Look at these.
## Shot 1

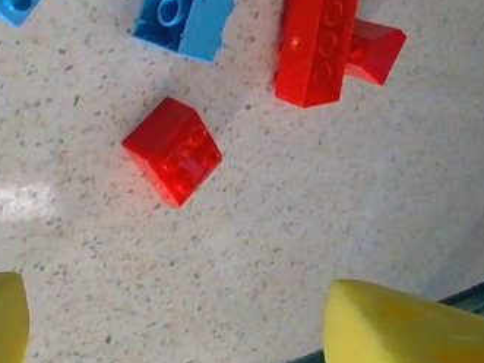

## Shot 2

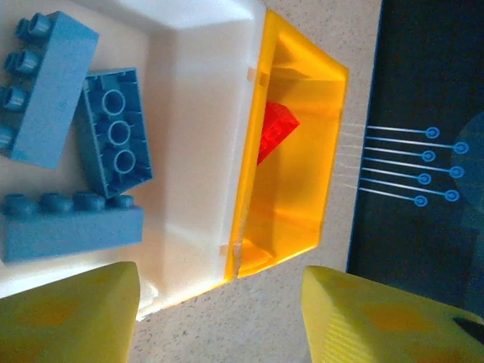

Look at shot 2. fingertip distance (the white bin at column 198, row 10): 125 mm
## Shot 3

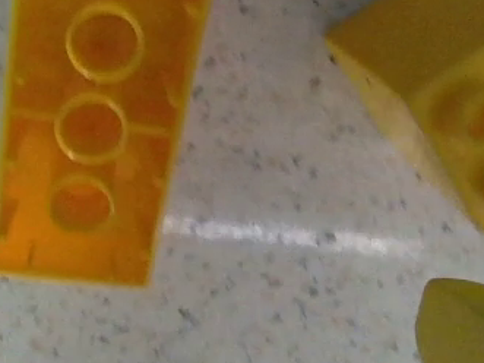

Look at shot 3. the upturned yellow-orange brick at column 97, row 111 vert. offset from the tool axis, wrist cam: 24 mm up
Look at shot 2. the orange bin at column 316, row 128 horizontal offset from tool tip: 75 mm right
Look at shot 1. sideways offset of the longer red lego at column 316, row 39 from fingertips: 69 mm right
